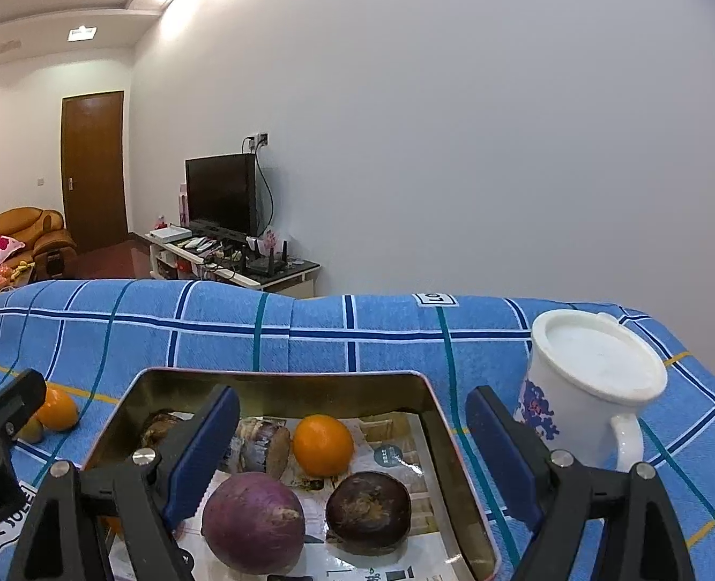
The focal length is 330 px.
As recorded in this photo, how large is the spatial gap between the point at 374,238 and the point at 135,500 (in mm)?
1349

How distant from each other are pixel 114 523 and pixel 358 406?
0.592 ft

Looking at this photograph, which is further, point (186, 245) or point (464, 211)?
point (186, 245)

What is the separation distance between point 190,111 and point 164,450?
2749 millimetres

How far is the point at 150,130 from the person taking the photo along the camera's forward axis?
2650 mm

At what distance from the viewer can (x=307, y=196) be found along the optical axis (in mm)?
1535

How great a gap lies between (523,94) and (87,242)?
4.655m

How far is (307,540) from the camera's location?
138mm

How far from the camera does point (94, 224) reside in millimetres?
3192

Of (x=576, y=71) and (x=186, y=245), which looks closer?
(x=576, y=71)

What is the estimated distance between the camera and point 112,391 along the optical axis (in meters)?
0.218

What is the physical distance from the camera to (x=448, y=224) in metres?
1.149

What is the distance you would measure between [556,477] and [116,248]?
4.617 meters

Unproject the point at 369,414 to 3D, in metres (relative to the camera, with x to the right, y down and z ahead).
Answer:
(0.009, 0.090, 0.229)

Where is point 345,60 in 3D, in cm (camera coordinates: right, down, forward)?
(-4.7, -101.2, 118.9)

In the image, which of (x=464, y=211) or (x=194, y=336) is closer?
(x=194, y=336)

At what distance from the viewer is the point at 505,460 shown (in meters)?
0.077

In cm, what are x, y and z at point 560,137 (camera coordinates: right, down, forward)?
(64.0, -48.4, 80.9)

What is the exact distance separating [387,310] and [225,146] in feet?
6.663

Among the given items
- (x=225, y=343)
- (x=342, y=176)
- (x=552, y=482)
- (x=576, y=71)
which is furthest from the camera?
(x=342, y=176)

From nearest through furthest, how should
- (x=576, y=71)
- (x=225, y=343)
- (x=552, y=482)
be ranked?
(x=552, y=482) < (x=225, y=343) < (x=576, y=71)

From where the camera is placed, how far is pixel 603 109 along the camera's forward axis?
68.4 centimetres

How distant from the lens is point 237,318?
0.264 meters
